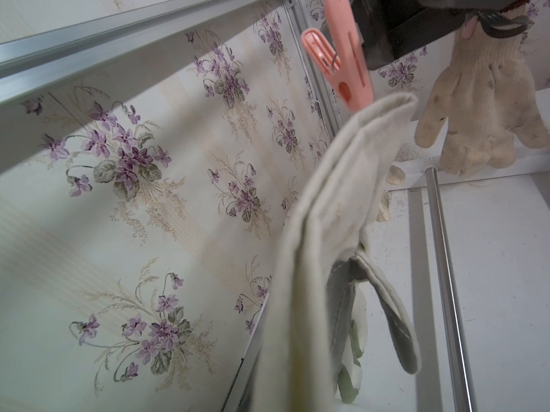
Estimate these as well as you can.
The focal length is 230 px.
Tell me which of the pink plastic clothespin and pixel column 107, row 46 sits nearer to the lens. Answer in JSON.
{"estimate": "pink plastic clothespin"}
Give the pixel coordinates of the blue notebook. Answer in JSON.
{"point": null}
